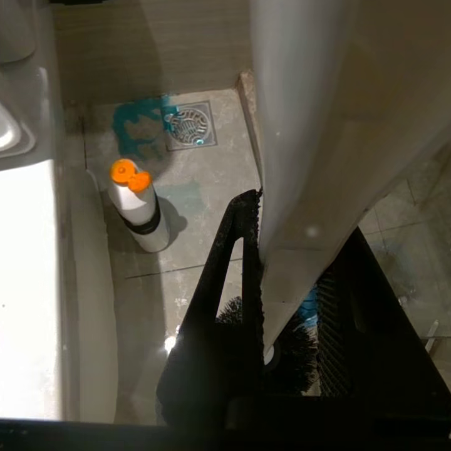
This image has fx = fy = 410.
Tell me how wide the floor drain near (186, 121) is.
roughly 9.3 centimeters
